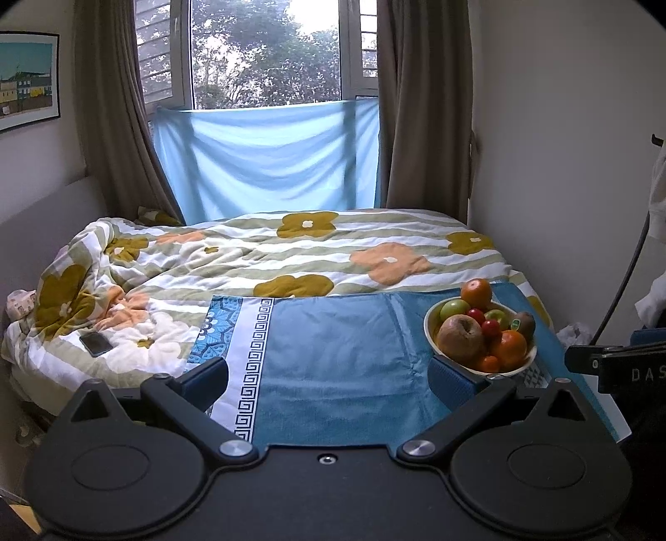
Prompt: the dark phone @ (x=96, y=343) vs the pale blue sheet @ (x=267, y=162), which is further away
Response: the pale blue sheet

Prompt: Estimate depth: the point at (x=378, y=186). [m]
Response: 1.719 metres

Prompt: Is the gap between the camera and the point at (x=409, y=406) smaller than 0.2 metres?
Response: no

Prompt: Find the distance between the point at (x=145, y=104) and the camera. [m]
Response: 1.314 metres

Prompt: How far from the camera would you say the point at (x=100, y=246) is in m?
Response: 0.952 metres

Prompt: the point at (x=336, y=277) further than 0.5 metres from cam
Response: yes

